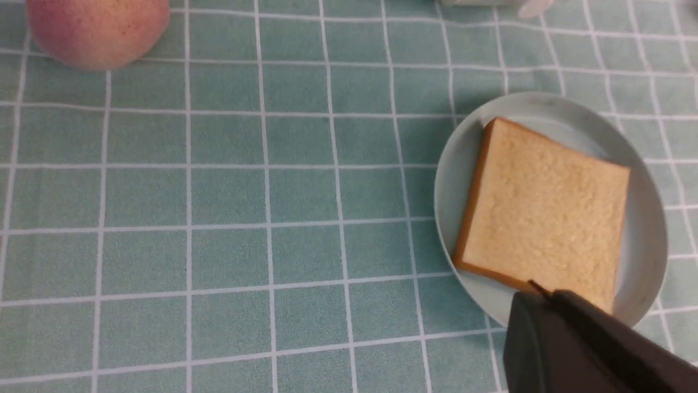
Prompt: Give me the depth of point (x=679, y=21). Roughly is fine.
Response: 18 in

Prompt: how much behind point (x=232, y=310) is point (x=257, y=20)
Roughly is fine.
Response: 2 in

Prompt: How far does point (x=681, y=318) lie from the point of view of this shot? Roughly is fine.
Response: 15 in

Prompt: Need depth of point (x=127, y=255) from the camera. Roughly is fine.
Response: 11 in

